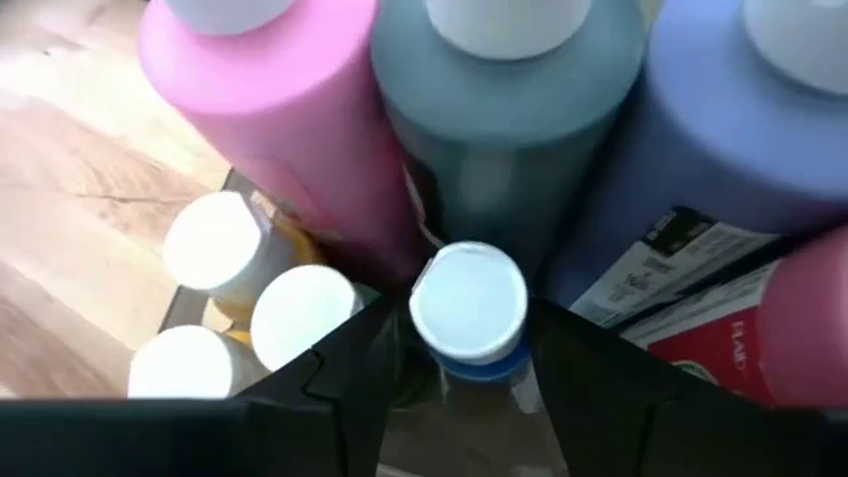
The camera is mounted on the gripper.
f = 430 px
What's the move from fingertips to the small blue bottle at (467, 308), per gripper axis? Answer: 0.1 inches left, 0.4 inches up, 0.7 inches back
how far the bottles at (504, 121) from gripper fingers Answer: 2.1 inches
